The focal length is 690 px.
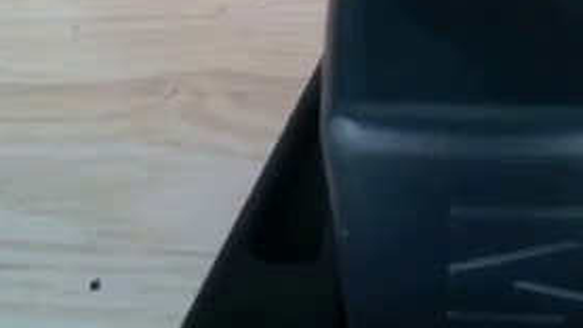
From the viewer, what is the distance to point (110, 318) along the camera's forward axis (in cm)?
17.8

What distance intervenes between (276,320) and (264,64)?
16.7 centimetres

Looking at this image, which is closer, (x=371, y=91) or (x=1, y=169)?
(x=371, y=91)

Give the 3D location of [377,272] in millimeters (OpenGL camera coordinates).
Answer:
(8, -10, -65)

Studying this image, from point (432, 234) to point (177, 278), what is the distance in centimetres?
12.9

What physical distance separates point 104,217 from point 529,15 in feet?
0.538

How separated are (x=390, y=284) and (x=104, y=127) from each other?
180 mm

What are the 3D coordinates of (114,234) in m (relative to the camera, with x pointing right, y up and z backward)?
(-0.045, -0.018, -0.198)

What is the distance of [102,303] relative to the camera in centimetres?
18.2

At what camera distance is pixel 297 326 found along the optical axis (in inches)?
2.99

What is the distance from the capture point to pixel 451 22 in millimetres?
58

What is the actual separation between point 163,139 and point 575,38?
17.7 cm

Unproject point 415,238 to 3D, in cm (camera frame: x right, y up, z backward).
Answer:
(1.1, -0.7, -6.1)

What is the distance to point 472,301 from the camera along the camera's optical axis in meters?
0.066

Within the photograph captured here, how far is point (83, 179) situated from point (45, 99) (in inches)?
1.93

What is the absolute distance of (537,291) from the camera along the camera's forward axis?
64 mm

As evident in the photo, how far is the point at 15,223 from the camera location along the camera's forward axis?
21.0 centimetres

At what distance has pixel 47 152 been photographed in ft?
0.755

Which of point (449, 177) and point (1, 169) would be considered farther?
point (1, 169)

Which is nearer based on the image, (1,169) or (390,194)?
(390,194)

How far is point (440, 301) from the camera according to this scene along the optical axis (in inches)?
2.62
